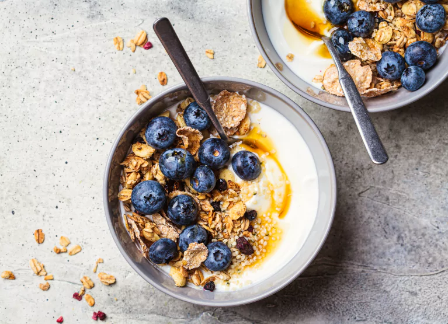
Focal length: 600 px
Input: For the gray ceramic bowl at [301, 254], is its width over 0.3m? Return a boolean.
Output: false
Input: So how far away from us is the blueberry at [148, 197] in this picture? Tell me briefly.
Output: 0.337m or so.
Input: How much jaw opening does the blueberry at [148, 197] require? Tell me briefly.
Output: Close to 0.019m.
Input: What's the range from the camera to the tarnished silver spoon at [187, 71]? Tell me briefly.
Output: About 0.328m.
